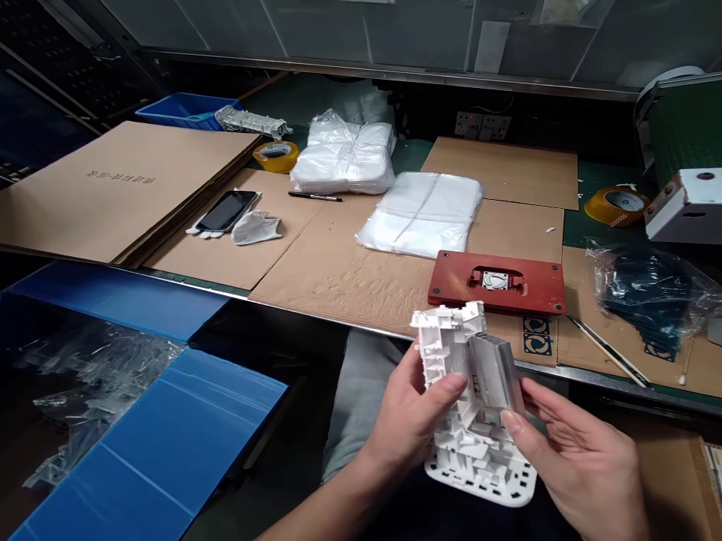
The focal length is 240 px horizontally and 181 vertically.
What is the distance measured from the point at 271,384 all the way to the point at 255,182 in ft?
2.010

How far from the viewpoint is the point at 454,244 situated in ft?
1.511

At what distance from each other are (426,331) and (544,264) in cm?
29.4

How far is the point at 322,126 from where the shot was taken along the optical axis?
2.209 feet

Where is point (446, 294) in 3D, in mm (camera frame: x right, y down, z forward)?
(133, 50, 355)

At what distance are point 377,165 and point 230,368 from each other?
596 mm

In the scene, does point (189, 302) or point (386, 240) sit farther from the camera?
point (189, 302)

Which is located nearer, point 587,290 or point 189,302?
point 587,290

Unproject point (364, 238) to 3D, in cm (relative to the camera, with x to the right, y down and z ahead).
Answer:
(1.1, -8.8, 51.1)

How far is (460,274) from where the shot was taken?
1.200 ft

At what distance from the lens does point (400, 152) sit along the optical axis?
26.21 inches

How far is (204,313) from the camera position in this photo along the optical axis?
0.565 m

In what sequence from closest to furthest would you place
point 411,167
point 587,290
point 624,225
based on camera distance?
point 587,290 < point 624,225 < point 411,167

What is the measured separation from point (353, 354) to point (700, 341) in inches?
25.73

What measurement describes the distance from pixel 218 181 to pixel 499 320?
755 mm

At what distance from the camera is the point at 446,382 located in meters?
0.170

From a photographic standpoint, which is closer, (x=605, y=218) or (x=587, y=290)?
(x=587, y=290)

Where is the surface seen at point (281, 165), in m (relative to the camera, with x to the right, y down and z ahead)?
(-0.192, -0.359, 0.693)

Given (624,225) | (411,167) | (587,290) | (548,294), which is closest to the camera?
(548,294)

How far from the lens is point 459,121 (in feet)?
2.358

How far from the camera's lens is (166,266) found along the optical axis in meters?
0.599

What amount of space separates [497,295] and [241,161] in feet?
2.500

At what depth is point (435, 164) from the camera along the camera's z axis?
1.986 ft
